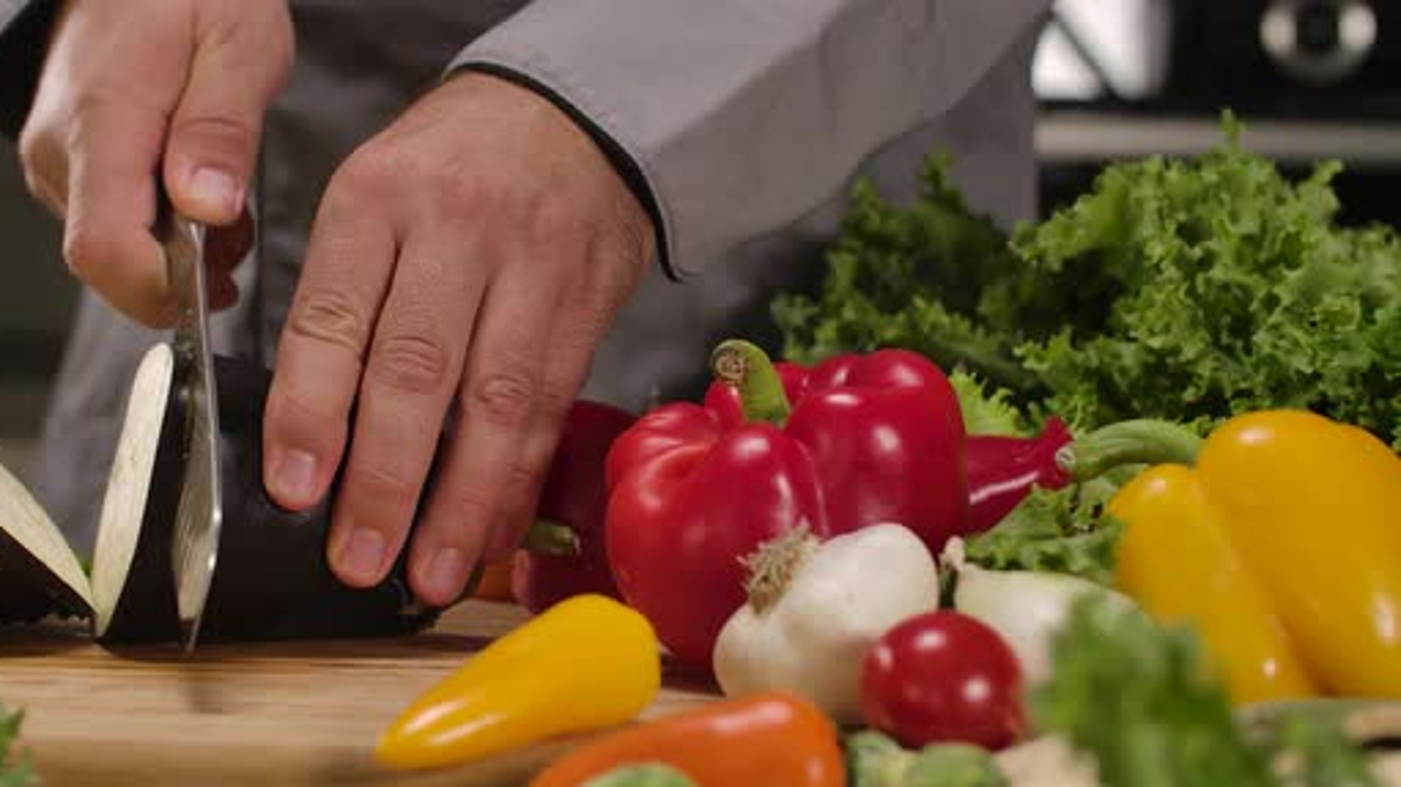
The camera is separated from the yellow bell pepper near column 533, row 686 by 100.4 centimetres.
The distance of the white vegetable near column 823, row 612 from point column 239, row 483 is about 21.6 centimetres.
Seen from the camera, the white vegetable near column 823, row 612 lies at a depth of 101.5 centimetres.
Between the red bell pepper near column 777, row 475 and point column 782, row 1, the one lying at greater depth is point column 782, row 1.
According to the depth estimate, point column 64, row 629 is 120.4 centimetres from the camera.
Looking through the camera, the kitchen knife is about 111.0 centimetres away.
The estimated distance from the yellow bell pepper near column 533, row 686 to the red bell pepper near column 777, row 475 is 14.3 centimetres.
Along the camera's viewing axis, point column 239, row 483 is 112.5 centimetres out.
